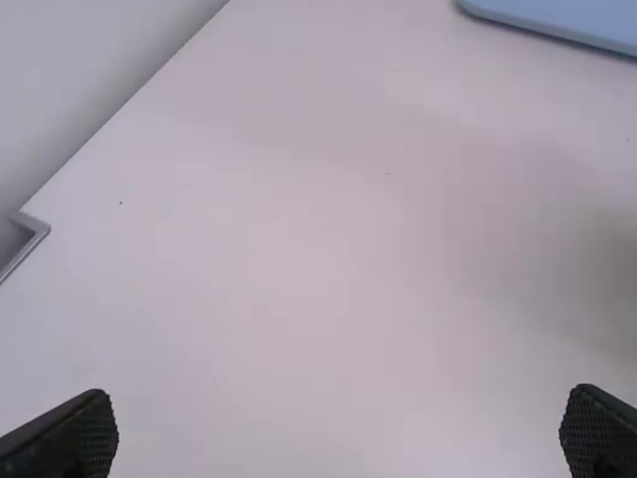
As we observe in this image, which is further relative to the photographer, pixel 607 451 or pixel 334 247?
pixel 334 247

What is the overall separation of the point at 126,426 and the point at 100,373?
33mm

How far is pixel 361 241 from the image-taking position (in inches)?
11.21

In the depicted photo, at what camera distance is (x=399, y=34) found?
1.273 feet

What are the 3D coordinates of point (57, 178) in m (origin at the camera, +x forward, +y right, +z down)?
(0.325, -0.178, -0.041)

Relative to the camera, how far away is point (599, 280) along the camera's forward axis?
26.3 cm

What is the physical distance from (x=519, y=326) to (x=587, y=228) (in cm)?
8.4

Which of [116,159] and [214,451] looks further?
[116,159]

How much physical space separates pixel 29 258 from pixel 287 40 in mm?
254

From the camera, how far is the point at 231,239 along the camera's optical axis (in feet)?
0.95

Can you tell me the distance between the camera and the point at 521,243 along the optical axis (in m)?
0.28

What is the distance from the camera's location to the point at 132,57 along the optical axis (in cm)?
37.2

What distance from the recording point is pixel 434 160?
0.32m

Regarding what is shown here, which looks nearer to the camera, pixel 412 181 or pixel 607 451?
pixel 607 451

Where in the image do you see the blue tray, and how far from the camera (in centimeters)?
(590, 1), 39.5 centimeters

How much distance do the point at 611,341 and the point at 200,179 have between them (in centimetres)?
26.7

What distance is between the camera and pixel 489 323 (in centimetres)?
25.4

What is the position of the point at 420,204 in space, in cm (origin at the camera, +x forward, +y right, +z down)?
(29.7, 6.5, -2.2)
